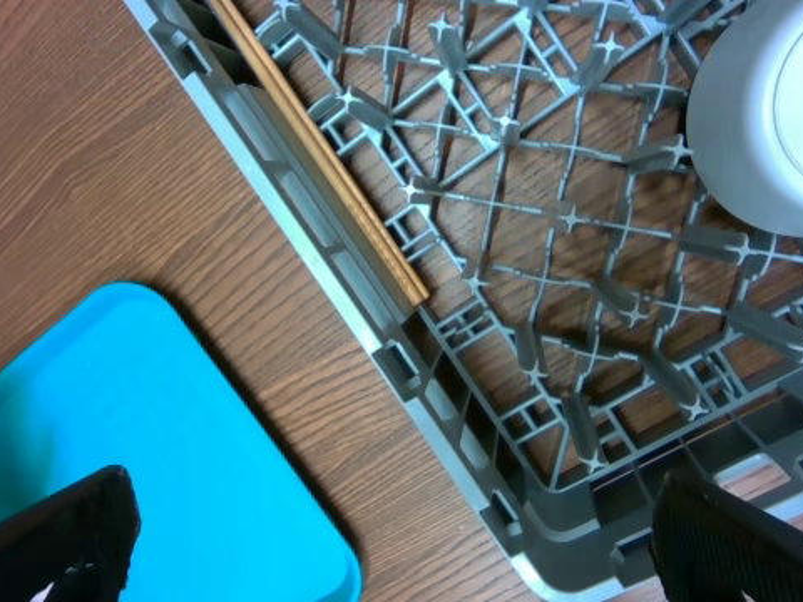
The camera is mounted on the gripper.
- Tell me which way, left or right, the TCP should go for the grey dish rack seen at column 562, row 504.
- right
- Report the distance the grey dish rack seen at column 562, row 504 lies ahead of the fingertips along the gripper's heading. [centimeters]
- 17.8 centimeters
